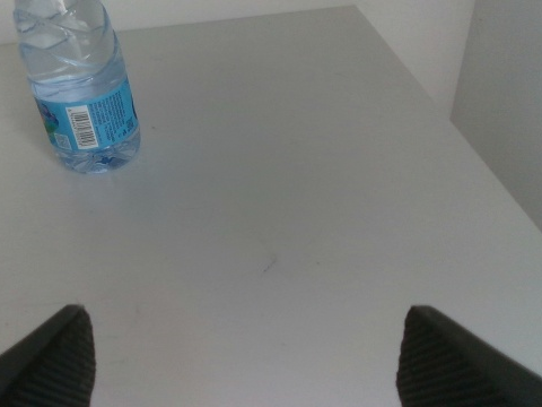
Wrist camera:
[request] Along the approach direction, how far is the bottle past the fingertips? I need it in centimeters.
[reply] approximately 23.9 centimeters
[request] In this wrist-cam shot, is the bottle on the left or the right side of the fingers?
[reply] left
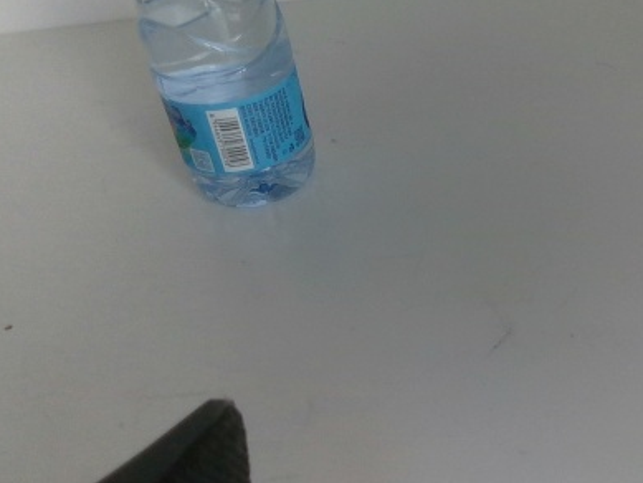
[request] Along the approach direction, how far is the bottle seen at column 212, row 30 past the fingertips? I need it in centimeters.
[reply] approximately 24.1 centimeters
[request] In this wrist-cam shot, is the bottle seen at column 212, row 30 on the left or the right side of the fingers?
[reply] left
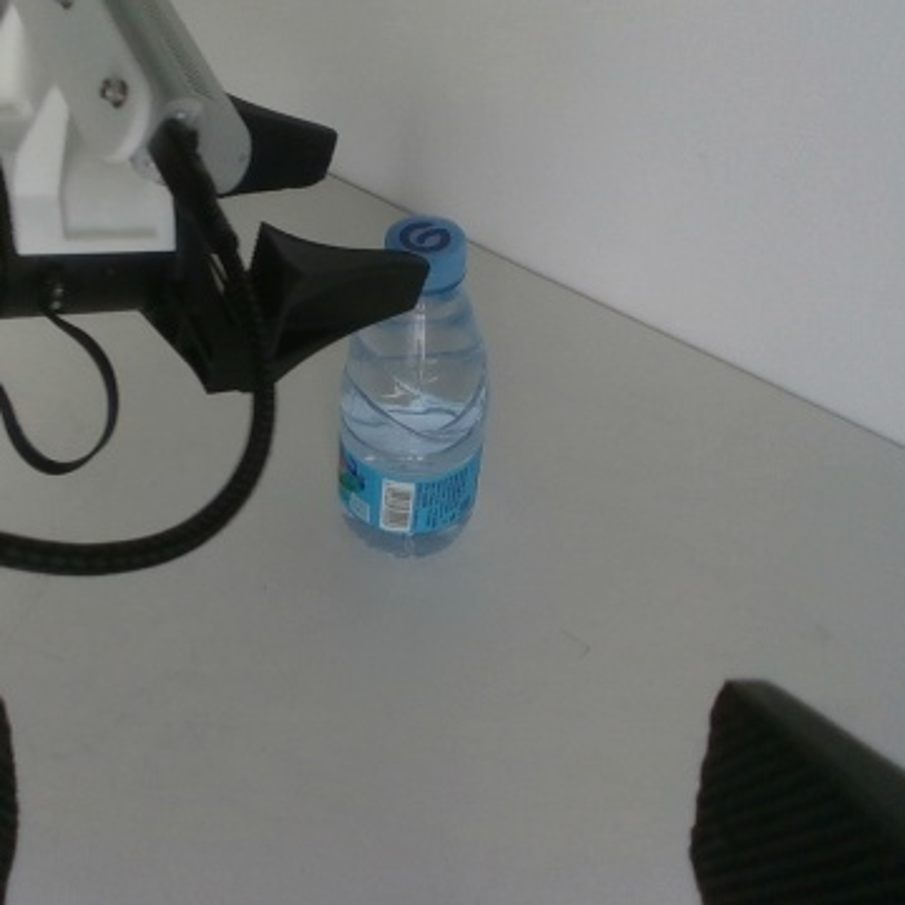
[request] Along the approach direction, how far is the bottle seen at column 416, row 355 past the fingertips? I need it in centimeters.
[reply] approximately 33.2 centimeters
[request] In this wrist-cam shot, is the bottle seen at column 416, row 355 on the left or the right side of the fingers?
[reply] right
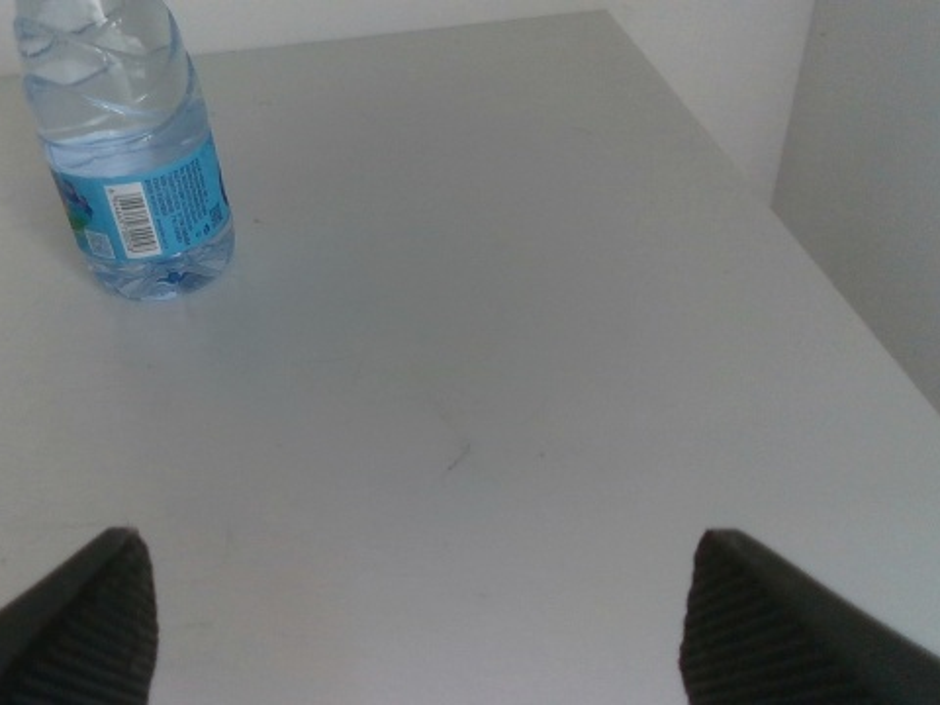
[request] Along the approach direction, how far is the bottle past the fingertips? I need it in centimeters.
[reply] approximately 24.0 centimeters
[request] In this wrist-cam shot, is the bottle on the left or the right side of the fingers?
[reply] left
